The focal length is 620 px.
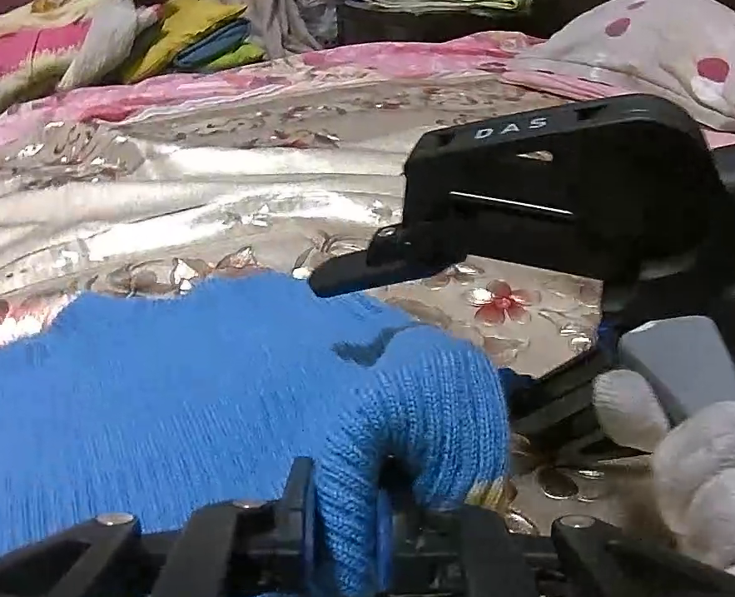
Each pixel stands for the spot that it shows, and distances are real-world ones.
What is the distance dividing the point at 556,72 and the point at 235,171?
50.9 centimetres

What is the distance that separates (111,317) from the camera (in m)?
0.306

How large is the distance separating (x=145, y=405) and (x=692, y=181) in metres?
0.206

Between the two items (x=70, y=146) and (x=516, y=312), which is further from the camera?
(x=70, y=146)

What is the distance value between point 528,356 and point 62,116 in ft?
2.501

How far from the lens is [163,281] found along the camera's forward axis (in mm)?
361

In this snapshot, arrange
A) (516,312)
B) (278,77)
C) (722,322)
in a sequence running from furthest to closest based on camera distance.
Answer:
(278,77) → (516,312) → (722,322)

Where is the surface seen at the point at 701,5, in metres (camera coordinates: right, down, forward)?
(0.472, -0.417, 0.712)

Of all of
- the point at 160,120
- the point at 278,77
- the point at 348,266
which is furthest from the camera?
the point at 278,77

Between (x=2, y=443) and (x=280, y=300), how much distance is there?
0.517ft

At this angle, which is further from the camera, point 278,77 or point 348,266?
point 278,77

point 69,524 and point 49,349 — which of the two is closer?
point 69,524

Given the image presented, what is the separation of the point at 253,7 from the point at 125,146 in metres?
1.463

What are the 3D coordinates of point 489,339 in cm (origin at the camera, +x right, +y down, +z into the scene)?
(6.4, 2.1, 31.9)

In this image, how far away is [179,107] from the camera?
0.764 meters

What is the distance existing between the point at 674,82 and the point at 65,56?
1290 millimetres

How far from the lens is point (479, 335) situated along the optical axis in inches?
12.67

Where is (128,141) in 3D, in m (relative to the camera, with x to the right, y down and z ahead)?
(-0.229, -0.154, 0.556)

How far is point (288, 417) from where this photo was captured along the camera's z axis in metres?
0.224

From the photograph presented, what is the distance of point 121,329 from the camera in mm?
298

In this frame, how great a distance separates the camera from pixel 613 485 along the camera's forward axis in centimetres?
22.2

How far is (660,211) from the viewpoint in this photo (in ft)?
0.529

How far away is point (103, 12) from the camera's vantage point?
136.3cm
